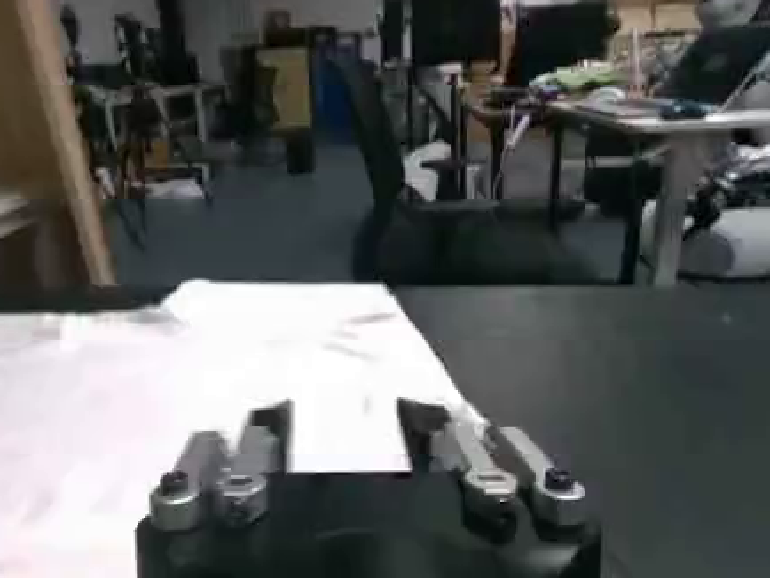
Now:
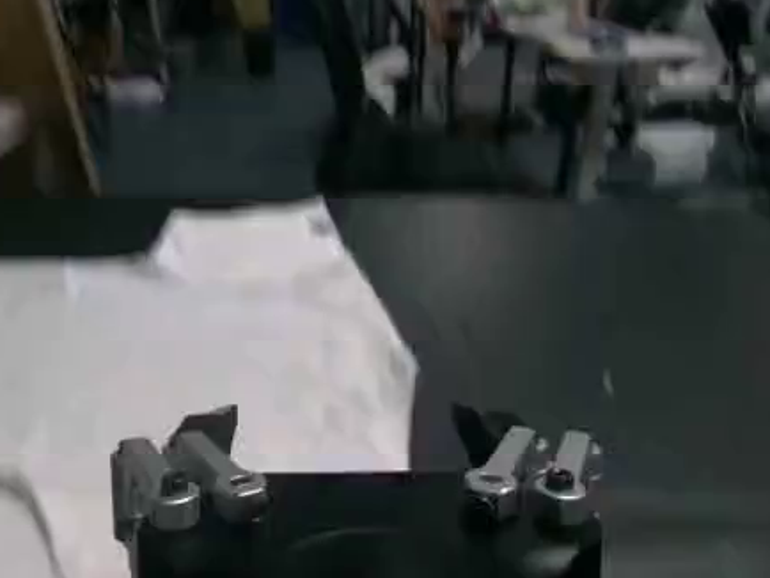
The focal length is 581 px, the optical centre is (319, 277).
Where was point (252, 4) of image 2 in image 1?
[294, 107]
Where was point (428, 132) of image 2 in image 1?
[474, 213]
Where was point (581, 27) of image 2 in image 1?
[644, 101]
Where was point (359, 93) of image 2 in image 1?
[397, 177]
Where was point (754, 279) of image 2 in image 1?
out of view
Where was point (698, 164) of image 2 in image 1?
out of view
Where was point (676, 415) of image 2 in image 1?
out of view
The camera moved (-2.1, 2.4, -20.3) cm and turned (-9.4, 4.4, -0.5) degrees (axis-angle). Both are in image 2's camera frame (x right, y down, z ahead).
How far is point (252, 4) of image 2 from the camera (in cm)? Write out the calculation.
Match in image 1: (294, 107)
Lens distortion: small
With the camera's turn undone = (294, 107) rotated by (9.4, -4.4, 0.5) degrees = (248, -5)
Disparity in y = -5 - 4 = -9 px, too small to triangulate
Depth ≈ 690.6 cm
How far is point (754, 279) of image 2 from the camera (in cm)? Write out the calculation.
Match in image 1: out of view, so can't triangulate
Depth ≈ 53.1 cm
